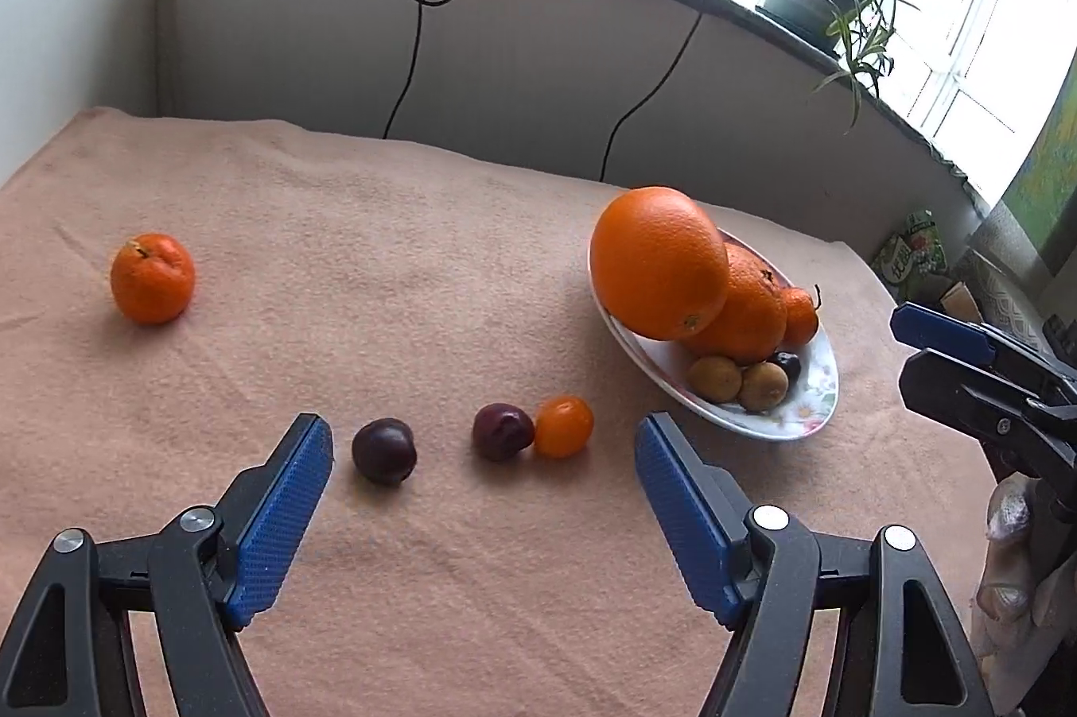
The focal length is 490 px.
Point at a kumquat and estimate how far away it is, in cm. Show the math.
Pixel: (563, 424)
Edges: (562, 459), (566, 395)
Size in pixels = √((566 - 562)² + (459 - 395)²) = 64 px
True size ≈ 2.7 cm
Depth = focal length · true size / size in pixels = 490 · 2.7 / 64 = 20.7 cm
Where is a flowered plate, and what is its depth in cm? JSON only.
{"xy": [815, 397], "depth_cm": 23.3}
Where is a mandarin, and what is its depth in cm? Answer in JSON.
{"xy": [152, 278], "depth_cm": 17.3}
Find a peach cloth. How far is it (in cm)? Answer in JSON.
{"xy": [414, 637], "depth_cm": 12.9}
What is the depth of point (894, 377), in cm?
32.1
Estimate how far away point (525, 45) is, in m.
0.433
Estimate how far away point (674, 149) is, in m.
0.535
